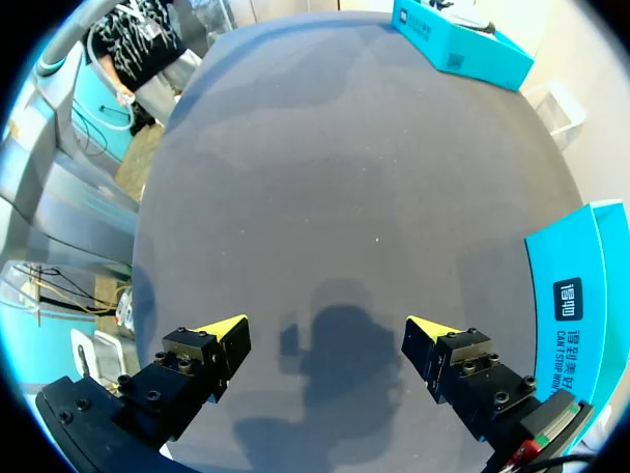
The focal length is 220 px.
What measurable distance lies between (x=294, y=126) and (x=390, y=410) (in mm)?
417

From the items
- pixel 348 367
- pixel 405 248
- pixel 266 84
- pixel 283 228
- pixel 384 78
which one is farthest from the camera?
pixel 266 84

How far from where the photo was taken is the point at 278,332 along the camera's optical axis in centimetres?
23.1

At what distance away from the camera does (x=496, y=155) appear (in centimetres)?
25.9

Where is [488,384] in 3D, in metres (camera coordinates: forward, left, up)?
(0.040, -0.054, -0.047)

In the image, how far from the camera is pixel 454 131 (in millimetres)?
280

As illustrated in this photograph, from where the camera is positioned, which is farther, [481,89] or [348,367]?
[481,89]

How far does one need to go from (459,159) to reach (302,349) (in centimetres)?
34.2

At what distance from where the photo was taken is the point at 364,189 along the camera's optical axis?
26.7 centimetres

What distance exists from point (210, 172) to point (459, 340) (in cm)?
35.9

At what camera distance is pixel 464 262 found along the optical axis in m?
0.224

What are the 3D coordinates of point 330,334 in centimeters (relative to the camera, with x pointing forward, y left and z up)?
(22.4, -1.6, -10.8)

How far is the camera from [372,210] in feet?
0.846

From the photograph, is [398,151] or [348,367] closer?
[348,367]

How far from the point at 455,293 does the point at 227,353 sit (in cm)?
24.7

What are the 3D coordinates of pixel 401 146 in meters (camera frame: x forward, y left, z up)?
(0.280, -0.124, 0.131)

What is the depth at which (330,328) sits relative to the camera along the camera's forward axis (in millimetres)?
226

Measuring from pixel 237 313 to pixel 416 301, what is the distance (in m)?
0.211

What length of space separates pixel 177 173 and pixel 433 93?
49.9 cm

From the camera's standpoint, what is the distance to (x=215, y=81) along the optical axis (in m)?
0.404

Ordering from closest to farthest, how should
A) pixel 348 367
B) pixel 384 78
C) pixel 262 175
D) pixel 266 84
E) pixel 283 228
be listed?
pixel 348 367
pixel 283 228
pixel 262 175
pixel 384 78
pixel 266 84

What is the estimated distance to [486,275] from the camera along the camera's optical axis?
0.703 ft
